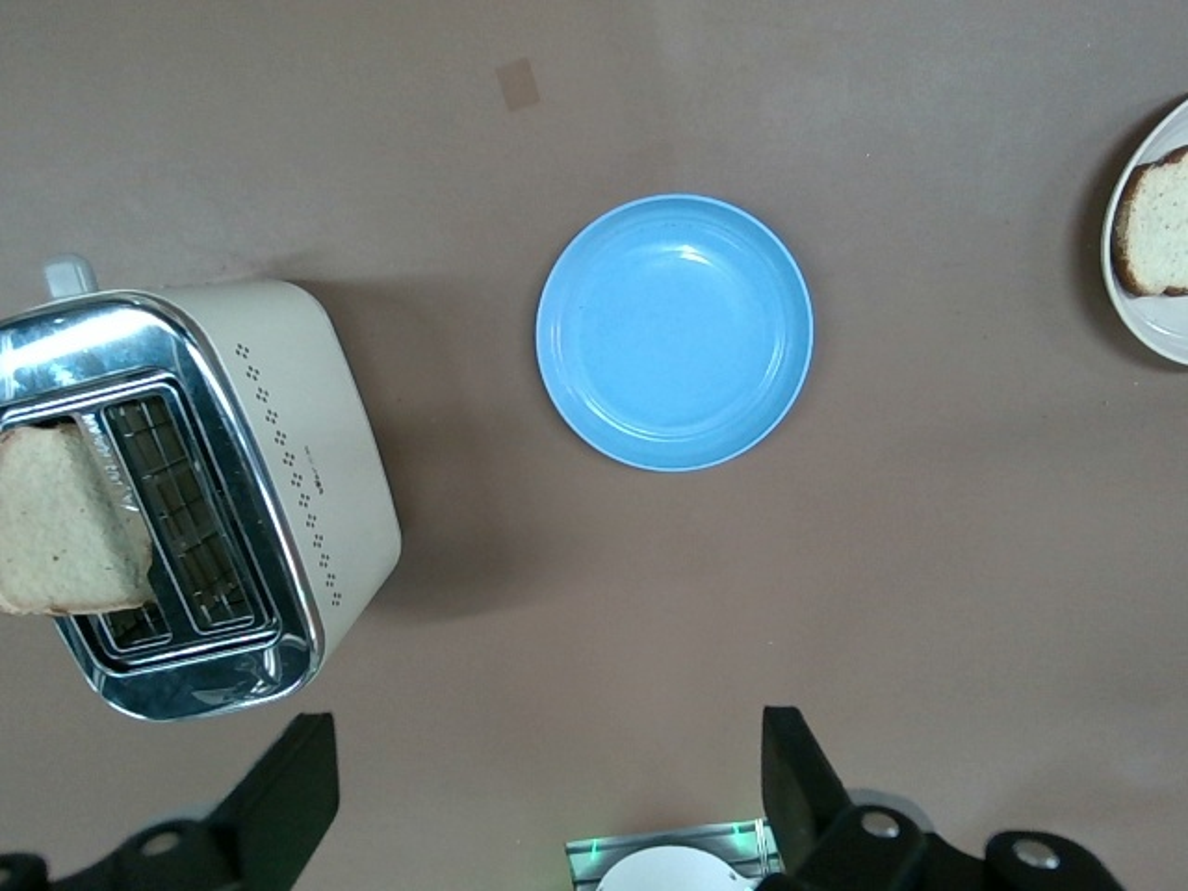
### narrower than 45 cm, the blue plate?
Yes

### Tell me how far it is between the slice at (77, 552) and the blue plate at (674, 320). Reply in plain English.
The vector from the slice at (77, 552) to the blue plate at (674, 320) has a length of 39.6 cm.

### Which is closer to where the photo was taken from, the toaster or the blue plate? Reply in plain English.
In the comparison between the toaster and the blue plate, the closer to the camera is the toaster.

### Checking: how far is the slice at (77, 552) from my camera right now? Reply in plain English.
The slice at (77, 552) is at a depth of 38.2 cm.

